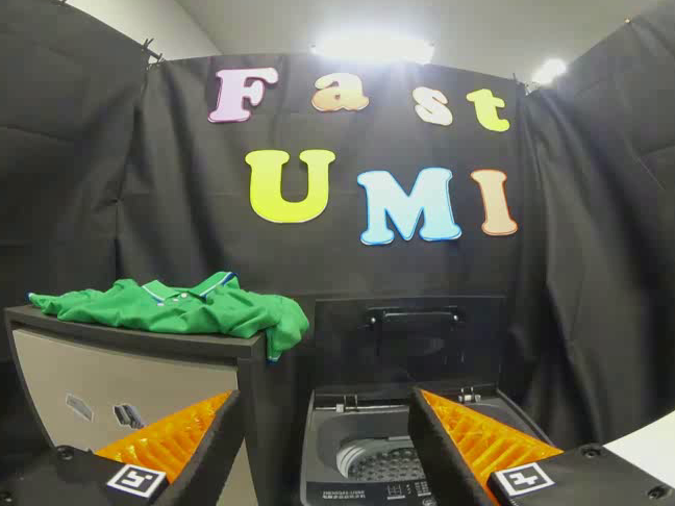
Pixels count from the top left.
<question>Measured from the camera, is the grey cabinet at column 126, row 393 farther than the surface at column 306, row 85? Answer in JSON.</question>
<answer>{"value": false}</answer>
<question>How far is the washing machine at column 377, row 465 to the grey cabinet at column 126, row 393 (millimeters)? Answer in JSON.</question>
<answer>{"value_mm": 448}</answer>
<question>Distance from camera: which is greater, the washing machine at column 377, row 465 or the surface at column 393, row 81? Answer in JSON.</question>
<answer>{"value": "surface at column 393, row 81"}</answer>
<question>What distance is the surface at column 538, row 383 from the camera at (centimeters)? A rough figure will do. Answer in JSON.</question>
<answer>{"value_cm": 104}</answer>
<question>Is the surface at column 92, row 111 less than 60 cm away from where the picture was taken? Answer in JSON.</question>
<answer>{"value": false}</answer>
